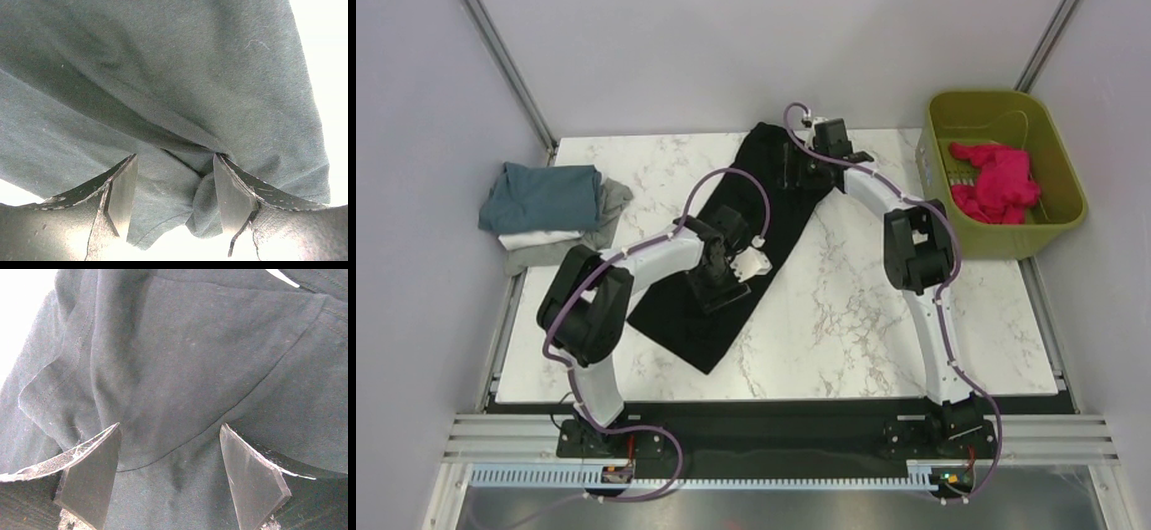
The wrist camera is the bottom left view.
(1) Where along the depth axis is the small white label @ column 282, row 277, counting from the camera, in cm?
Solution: 13.3 cm
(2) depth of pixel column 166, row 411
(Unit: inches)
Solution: 6.6 in
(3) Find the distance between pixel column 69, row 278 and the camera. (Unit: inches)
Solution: 7.6 in
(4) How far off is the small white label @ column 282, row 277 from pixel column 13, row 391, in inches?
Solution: 10.7 in
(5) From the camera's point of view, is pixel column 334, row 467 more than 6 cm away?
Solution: yep
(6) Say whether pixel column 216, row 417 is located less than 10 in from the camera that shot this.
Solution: yep
